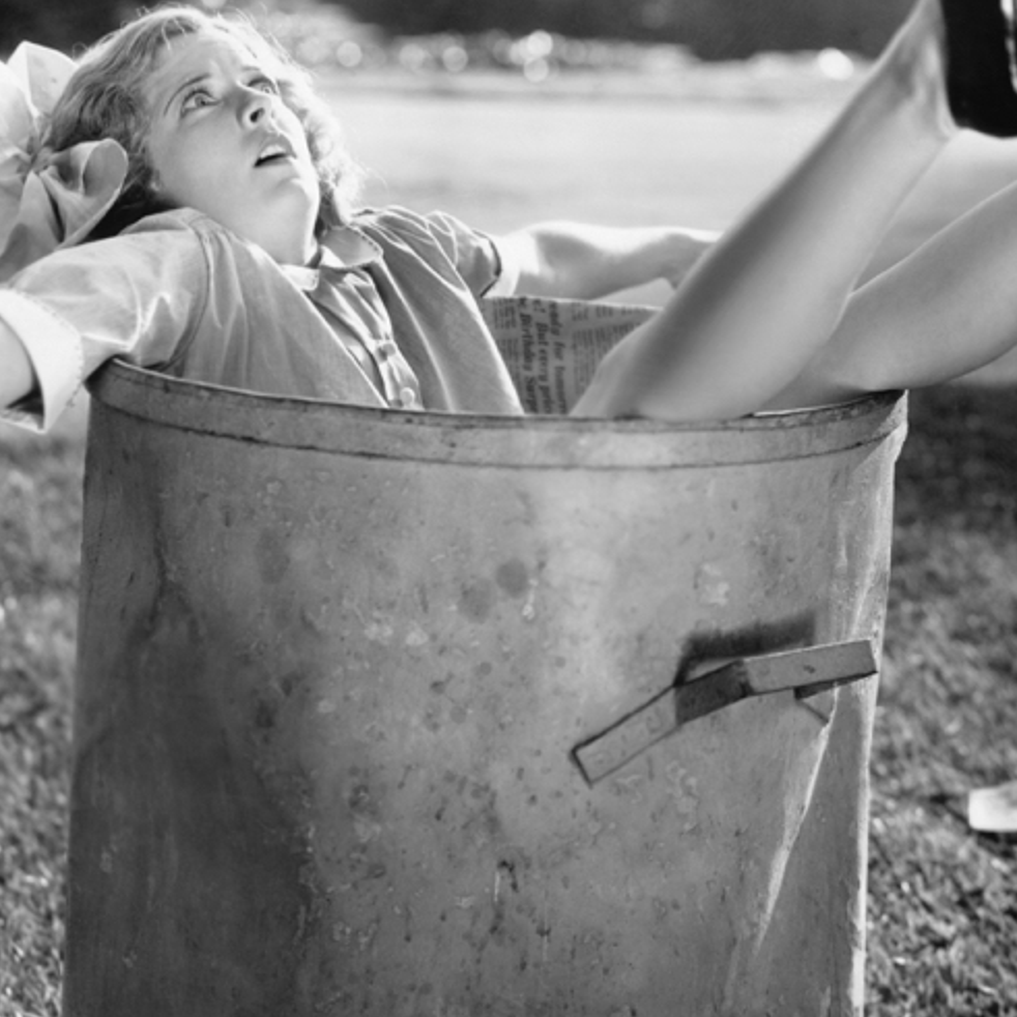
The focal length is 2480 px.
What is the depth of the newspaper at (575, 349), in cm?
265.4
